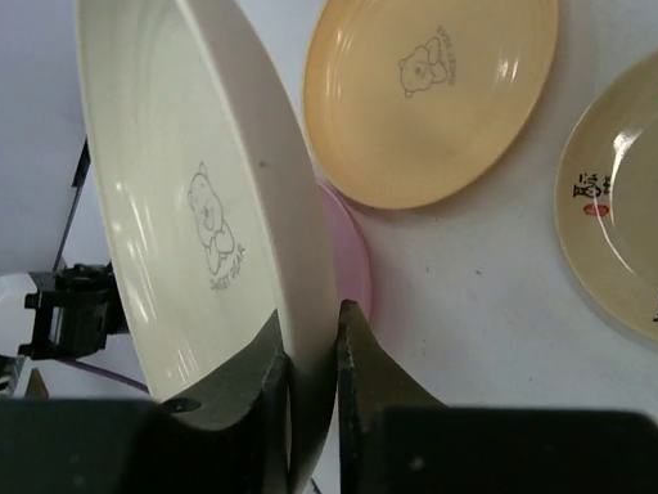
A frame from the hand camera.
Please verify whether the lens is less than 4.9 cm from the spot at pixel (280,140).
no
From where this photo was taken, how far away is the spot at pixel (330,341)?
11.6 cm
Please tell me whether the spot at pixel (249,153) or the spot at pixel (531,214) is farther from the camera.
the spot at pixel (531,214)
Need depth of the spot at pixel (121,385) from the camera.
66.2 cm
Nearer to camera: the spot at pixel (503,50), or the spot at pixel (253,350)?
the spot at pixel (253,350)
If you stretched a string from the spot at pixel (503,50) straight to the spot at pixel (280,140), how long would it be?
25.3 cm
